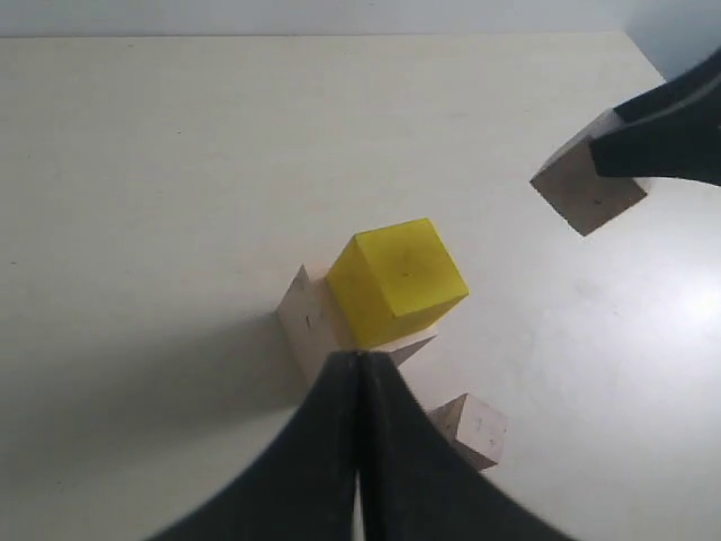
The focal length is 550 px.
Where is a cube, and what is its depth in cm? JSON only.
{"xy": [394, 281], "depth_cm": 34.1}
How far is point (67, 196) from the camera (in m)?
0.444
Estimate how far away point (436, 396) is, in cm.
46.7
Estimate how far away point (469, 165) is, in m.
0.637
